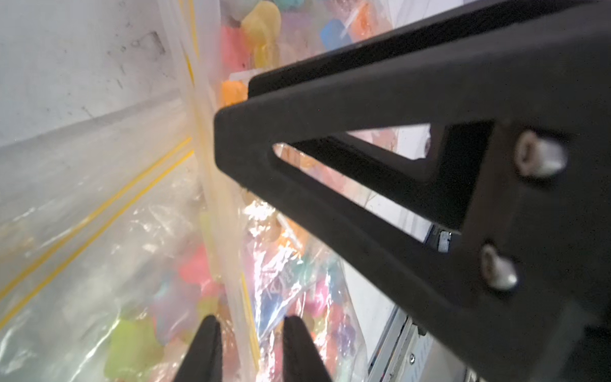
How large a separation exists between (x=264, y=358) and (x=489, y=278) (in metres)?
0.115

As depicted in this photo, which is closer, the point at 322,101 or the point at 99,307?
the point at 322,101

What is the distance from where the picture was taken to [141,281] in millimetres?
119

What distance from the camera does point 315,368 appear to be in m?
0.080

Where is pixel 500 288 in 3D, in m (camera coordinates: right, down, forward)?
(0.035, 0.016, 0.071)

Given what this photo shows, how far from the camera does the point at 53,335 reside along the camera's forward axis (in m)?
0.096

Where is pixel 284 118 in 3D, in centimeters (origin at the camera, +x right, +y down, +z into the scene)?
(-0.5, -1.6, 8.0)

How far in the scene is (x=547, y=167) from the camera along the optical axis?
59 millimetres

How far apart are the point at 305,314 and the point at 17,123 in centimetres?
15.1

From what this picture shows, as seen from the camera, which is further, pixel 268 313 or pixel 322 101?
pixel 268 313

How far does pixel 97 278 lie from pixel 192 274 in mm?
36

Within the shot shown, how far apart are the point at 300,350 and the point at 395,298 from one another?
2.4cm

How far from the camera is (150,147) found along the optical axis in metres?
0.116

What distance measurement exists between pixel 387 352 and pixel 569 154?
0.331 m

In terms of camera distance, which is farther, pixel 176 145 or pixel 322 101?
pixel 176 145

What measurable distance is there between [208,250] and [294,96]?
8.4 centimetres

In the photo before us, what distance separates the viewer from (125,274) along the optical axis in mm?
114

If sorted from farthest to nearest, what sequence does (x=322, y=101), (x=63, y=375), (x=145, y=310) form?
(x=145, y=310)
(x=63, y=375)
(x=322, y=101)

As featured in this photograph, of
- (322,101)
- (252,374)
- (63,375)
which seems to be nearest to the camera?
(322,101)

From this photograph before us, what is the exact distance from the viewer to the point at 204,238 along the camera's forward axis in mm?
139

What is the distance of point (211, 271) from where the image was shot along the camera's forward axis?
0.458 feet

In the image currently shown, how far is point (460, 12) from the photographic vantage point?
9.3 cm

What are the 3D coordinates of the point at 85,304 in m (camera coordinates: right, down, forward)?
(-0.069, 0.033, 0.103)
